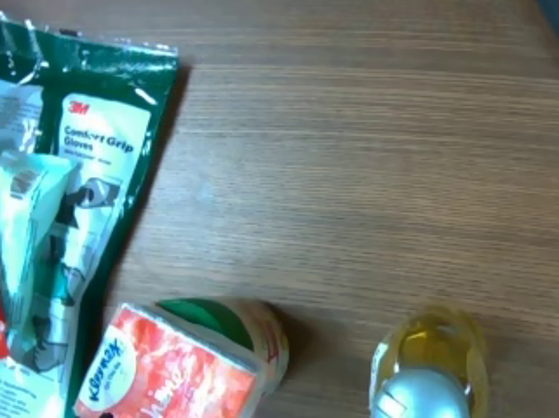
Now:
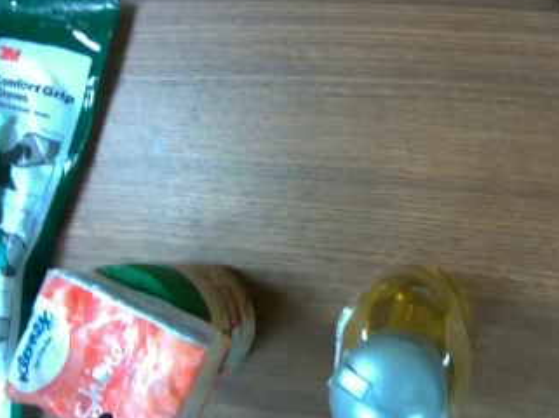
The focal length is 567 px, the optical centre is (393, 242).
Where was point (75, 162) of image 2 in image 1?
[131, 204]
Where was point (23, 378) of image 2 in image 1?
[94, 398]
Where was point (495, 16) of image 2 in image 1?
[512, 82]
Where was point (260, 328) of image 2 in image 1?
[293, 359]
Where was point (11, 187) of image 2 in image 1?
[74, 225]
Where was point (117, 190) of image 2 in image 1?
[167, 230]
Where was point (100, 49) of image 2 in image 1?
[157, 105]
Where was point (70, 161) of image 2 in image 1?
[127, 203]
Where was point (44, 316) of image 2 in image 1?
[114, 343]
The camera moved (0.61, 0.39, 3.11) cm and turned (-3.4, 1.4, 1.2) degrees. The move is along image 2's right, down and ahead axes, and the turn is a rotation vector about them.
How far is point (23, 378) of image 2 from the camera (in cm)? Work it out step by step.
Same point in image 1: (94, 398)
Lens distortion: small
With the camera's turn undone = (94, 398) rotated by (3.4, -1.4, -1.2) degrees = (84, 370)
Disparity in x = 84 - 23 = 61 px
Pixels from centre = 84 - 393 = -309 px
Depth = (focal length * move right - pixels from centre * move ahead) / disparity = (567 * 0.61 - (-309) * 3.11) / 61 = (345.87 - (-960.99)) / 61 = 1306.86 / 61 = 21.4 cm
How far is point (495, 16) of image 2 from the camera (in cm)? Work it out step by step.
Same point in image 1: (512, 82)
Lens distortion: small
With the camera's turn undone = (512, 82) rotated by (3.4, -1.4, -1.2) degrees = (496, 44)
Disparity in y = 44 - 16 = 28 px
Pixels from centre = 44 - 242 = -198 px
Depth = (focal length * move down - pixels from centre * move ahead) / disparity = (567 * 0.39 - (-198) * 3.11) / 28 = (221.13 - (-615.78)) / 28 = 836.91 / 28 = 29.9 cm
